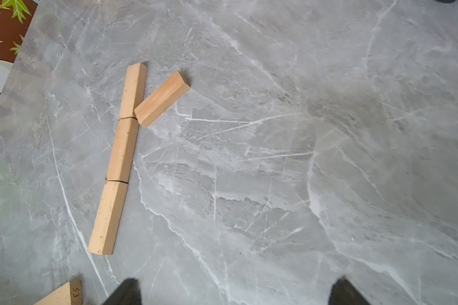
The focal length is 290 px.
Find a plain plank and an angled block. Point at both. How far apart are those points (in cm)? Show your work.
Plain plank: pixel (173, 87), depth: about 34.7 cm
Angled block: pixel (111, 204), depth: about 32.8 cm
Gap across the image: about 14.4 cm
Depth gap = 34.7 - 32.8 = 1.9 cm
Straight-line distance = sqrt(gap across the image^2 + depth gap^2) = sqrt(14.4^2 + 1.9^2) = 14.5 cm
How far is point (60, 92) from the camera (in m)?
0.48
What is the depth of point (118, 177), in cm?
33.7
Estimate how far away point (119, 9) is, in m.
0.48
